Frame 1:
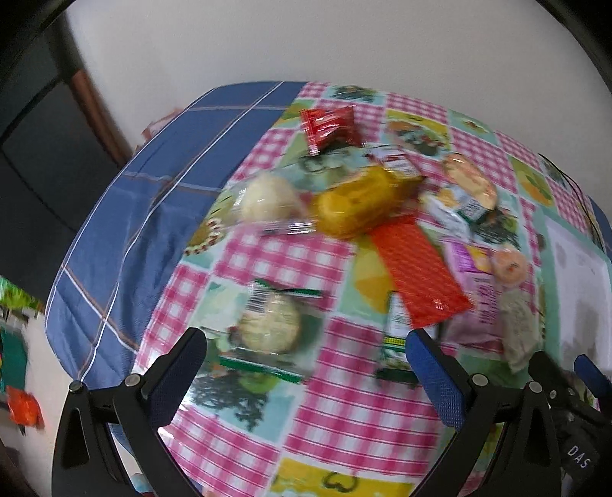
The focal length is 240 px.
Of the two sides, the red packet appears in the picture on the right.
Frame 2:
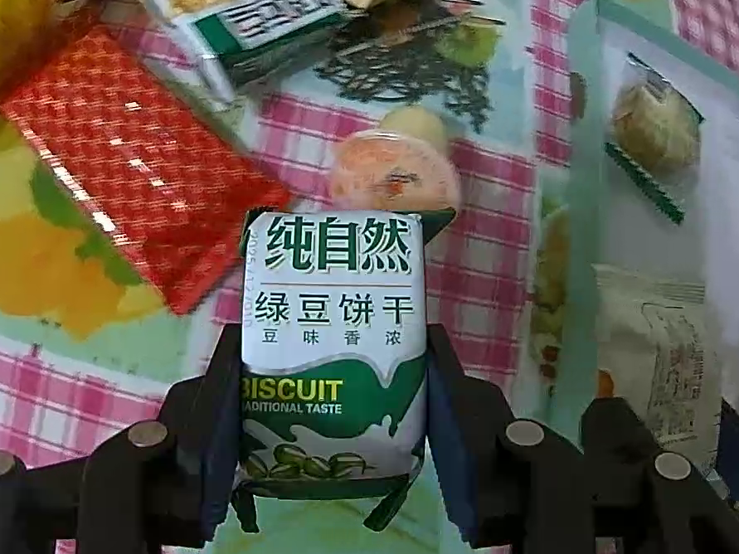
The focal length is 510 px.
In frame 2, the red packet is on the left.
